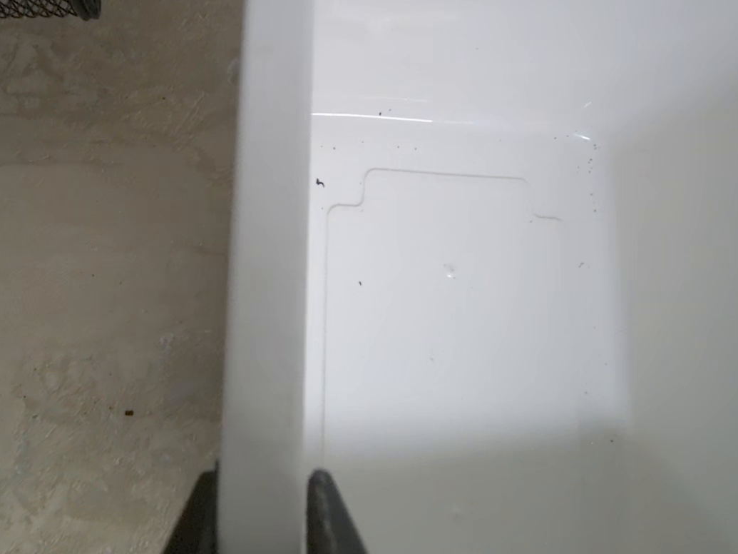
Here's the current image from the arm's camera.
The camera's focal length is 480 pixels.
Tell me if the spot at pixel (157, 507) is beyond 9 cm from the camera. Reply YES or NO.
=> YES
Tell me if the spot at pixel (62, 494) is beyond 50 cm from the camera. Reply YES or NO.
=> NO
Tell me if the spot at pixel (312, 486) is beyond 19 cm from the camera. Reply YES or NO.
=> NO
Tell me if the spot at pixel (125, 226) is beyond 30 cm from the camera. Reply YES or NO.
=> NO
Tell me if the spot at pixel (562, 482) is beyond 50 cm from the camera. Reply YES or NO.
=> NO
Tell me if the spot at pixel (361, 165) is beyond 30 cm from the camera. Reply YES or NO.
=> NO
